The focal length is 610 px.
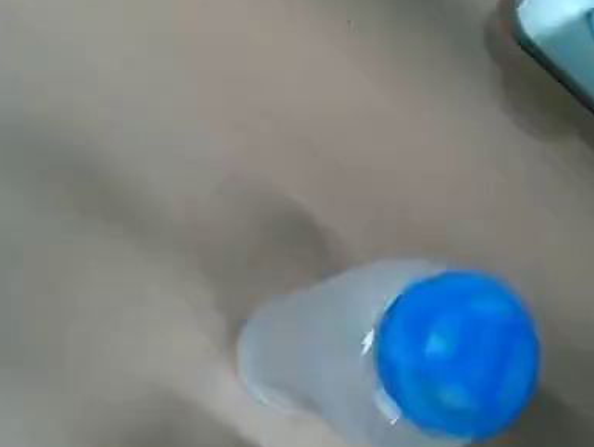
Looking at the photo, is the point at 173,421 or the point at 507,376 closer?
the point at 507,376

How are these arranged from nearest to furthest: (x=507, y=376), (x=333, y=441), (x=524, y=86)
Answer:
(x=507, y=376)
(x=333, y=441)
(x=524, y=86)

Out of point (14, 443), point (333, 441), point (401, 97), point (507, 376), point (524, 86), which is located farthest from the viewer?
point (524, 86)

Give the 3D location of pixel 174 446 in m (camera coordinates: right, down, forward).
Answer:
(-0.087, 0.158, 0.416)

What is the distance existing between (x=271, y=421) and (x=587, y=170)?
0.374 metres

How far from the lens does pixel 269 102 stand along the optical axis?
49.4cm

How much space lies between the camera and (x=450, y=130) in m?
0.536

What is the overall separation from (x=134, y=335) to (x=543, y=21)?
46.6cm

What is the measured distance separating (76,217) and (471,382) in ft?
1.039

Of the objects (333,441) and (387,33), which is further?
(387,33)

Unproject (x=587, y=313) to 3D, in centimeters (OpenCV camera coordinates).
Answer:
(26.2, 8.2, 53.6)

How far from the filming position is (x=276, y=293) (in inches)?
18.14

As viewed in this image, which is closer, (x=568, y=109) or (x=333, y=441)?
(x=333, y=441)

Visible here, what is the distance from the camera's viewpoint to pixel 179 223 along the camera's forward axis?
0.453 metres

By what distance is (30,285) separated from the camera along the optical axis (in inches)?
16.32

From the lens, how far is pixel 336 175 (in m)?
0.496

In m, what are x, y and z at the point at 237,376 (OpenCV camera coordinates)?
(-0.044, 0.113, 0.439)

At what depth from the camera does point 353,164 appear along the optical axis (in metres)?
0.503

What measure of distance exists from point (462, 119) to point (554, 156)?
9.8 cm

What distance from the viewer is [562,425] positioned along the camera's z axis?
0.506m

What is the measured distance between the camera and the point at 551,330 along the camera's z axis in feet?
1.714

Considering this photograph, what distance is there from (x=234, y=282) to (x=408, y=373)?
257 millimetres

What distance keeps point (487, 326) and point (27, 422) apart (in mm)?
321
